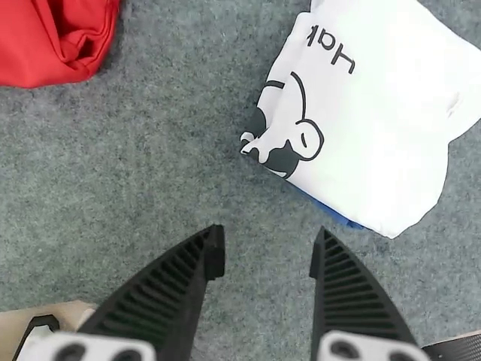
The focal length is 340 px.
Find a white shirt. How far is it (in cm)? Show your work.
Position in the image: (376, 113)
Opposite edges: (276, 59), (448, 147)
Span in the image = √((448 - 276)² + (147 - 59)²) = 193 px
Actual span ≈ 13.9 cm
Depth = focal length × actual span / span in the image = 340 × 13.9 / 193 = 24.5 cm
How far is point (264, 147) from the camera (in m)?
0.22
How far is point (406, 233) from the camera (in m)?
0.30
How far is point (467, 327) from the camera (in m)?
0.33
